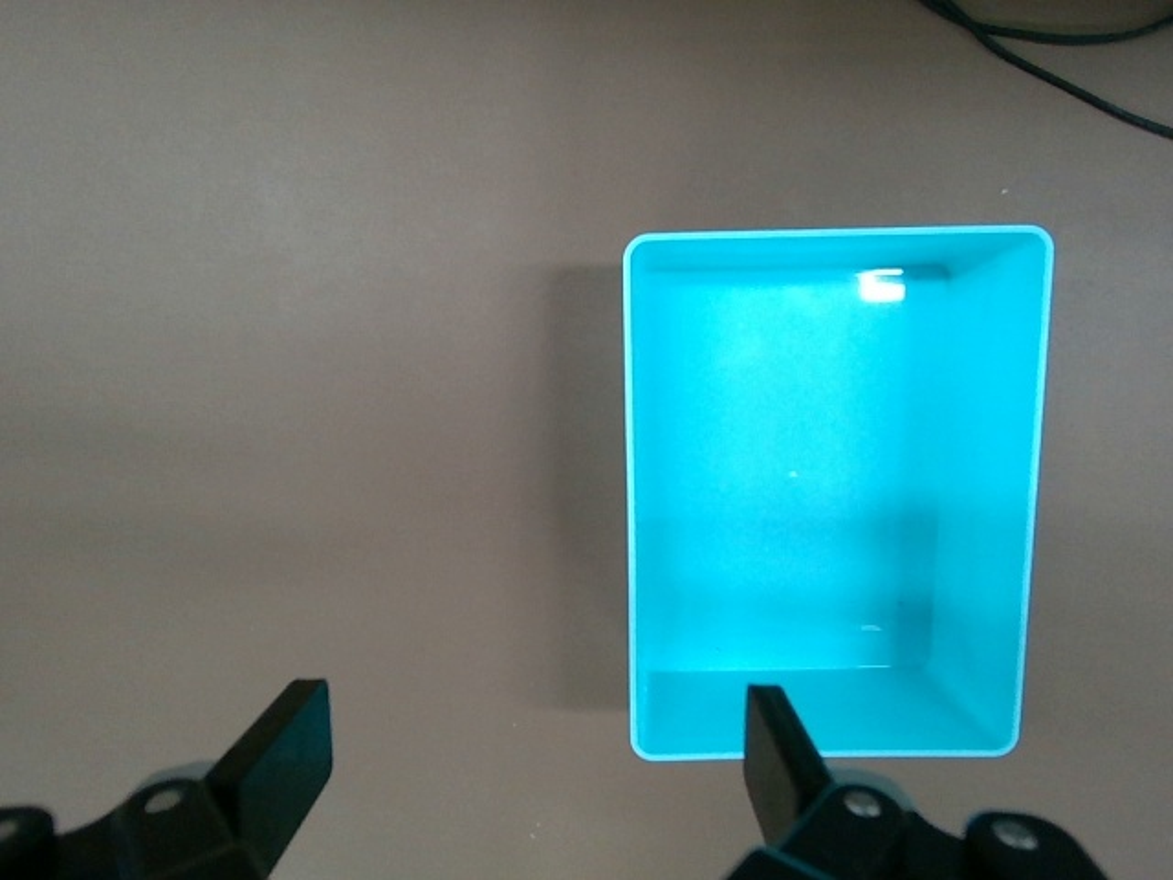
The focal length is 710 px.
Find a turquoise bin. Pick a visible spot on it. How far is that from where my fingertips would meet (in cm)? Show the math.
Where the fingertips would meet: at (544, 701), depth ≈ 16.4 cm
Turquoise bin: at (836, 384), depth ≈ 50.5 cm
Forward = object depth - fingertip depth = 50.5 - 16.4 = 34.1 cm
Right of the fingertips ≈ 18.6 cm
Down from the fingertips ≈ -10.2 cm
Total distance = √(forward² + right² + down²) = √(34.1² + 18.6² + (-10.2)²) = 40.2 cm
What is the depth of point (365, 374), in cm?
51.5
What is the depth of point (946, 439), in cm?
49.7
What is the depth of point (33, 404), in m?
0.524
